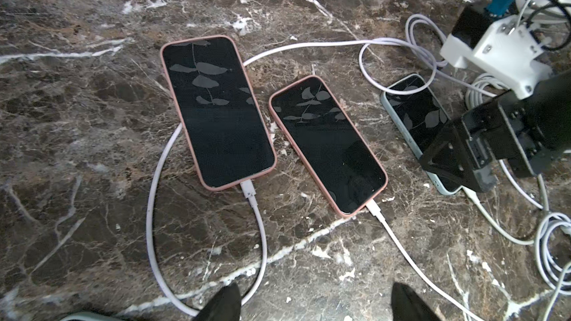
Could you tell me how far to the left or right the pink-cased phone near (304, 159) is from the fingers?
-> Left by 11 mm
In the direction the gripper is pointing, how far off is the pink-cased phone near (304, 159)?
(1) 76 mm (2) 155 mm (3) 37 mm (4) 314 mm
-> 2
